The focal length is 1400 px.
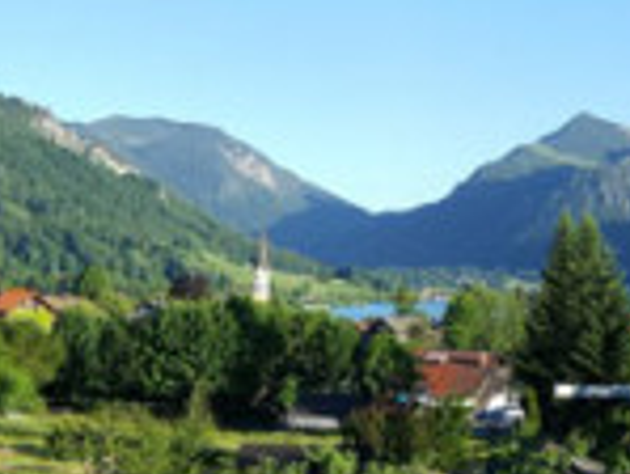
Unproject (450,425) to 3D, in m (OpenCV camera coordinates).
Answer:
(3.56, 4.89, 36.44)

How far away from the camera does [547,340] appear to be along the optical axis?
69.2m

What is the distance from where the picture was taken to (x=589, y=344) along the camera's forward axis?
67615 millimetres

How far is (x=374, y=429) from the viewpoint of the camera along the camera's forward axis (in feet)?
118

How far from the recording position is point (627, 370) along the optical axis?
6796 cm

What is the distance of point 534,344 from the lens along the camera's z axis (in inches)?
2753

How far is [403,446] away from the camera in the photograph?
116 ft

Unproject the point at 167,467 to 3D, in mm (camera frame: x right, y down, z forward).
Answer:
(-3048, 4783, 29290)

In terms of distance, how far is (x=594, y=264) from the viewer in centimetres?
6847

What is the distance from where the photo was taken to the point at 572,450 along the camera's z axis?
29.4 metres

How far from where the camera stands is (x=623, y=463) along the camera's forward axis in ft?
83.5
